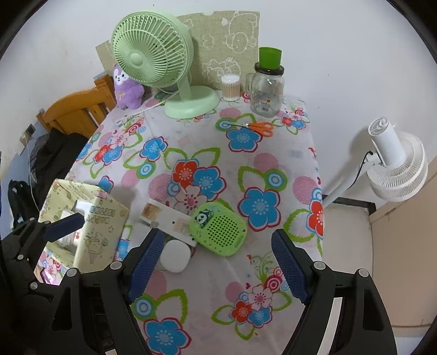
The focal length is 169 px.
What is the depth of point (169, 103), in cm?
46.1
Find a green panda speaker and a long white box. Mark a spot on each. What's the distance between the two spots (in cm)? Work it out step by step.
Green panda speaker: at (219, 229), depth ≈ 26.3 cm
Long white box: at (169, 218), depth ≈ 27.9 cm
Gap across the image ≈ 8.8 cm
Depth gap = 27.9 - 26.3 = 1.6 cm
Total distance = sqrt(gap across the image^2 + depth gap^2) = sqrt(8.8^2 + 1.6^2) = 8.9 cm
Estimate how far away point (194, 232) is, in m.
0.254
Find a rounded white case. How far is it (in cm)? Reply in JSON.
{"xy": [175, 255], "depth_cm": 25.0}
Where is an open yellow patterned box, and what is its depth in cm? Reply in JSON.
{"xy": [90, 213], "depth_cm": 20.9}
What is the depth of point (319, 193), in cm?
29.8
